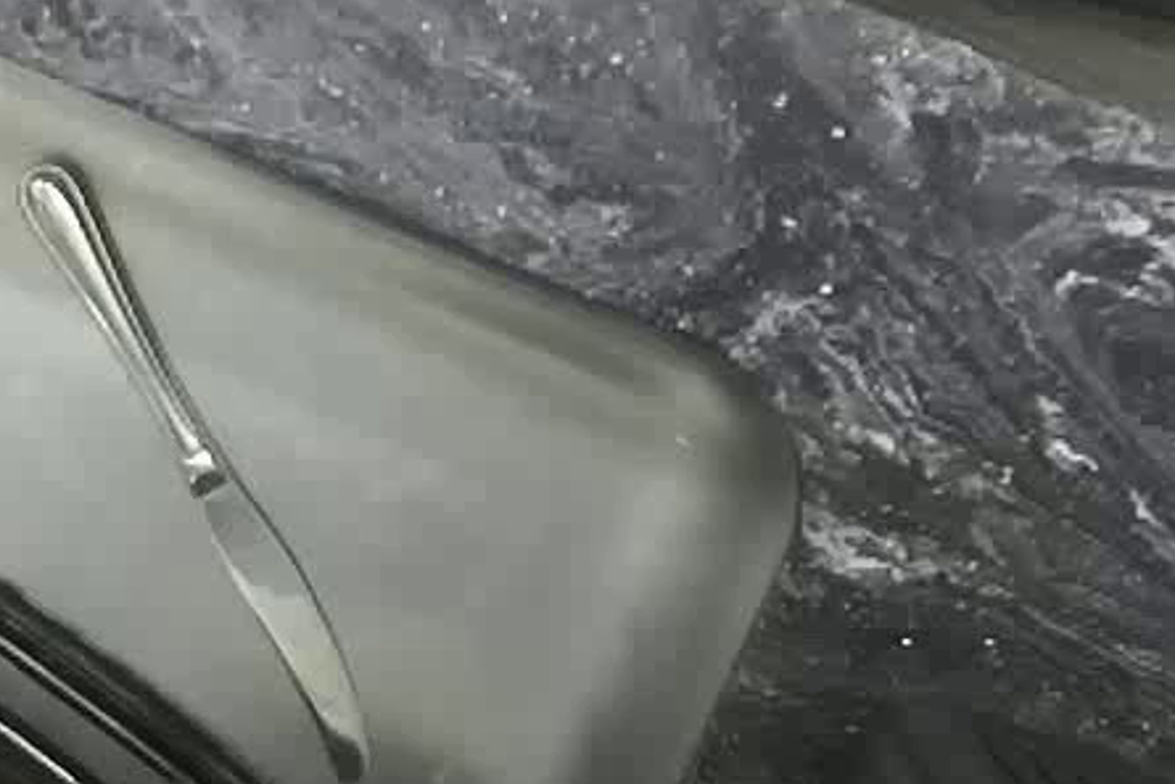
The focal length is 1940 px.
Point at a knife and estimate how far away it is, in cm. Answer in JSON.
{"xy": [56, 201], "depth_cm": 62.6}
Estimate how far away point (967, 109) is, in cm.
46.1
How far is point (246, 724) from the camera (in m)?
0.662
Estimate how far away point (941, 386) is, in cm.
47.4
